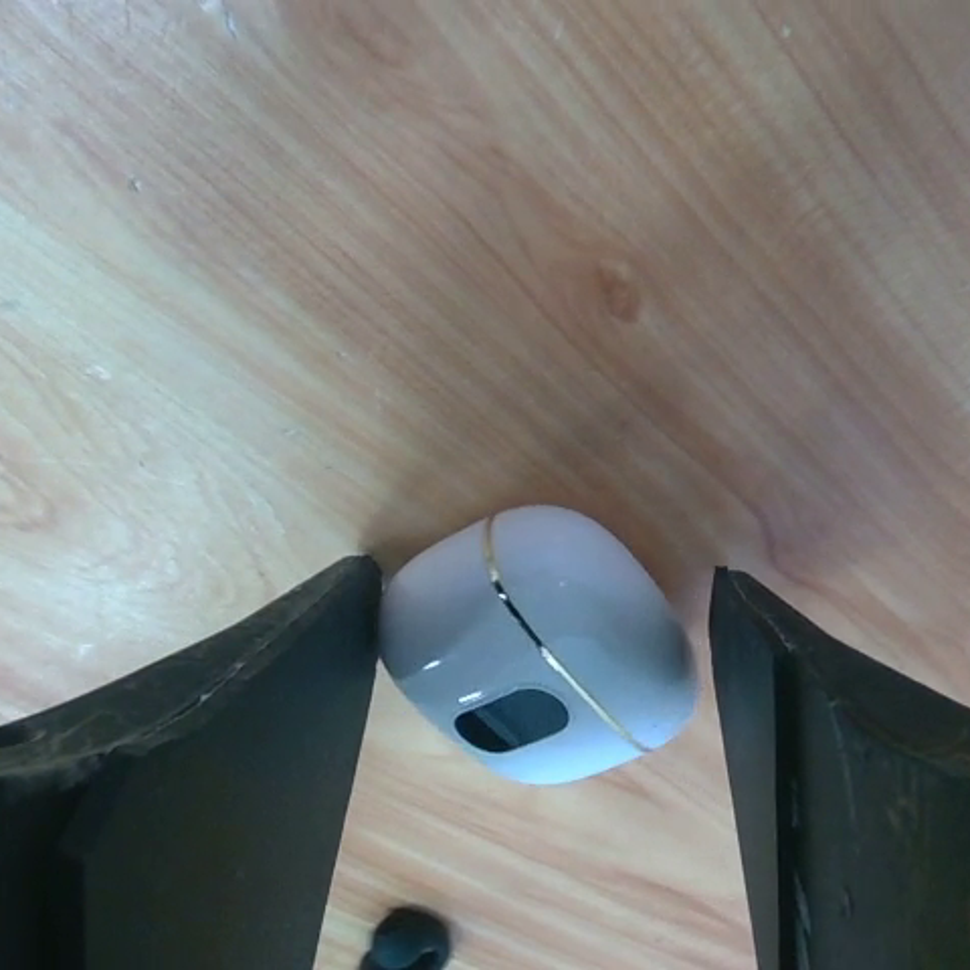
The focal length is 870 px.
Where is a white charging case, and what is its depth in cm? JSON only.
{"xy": [532, 635], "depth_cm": 12.6}
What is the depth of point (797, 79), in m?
0.108
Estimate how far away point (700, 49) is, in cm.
10.6
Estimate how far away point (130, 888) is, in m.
0.068
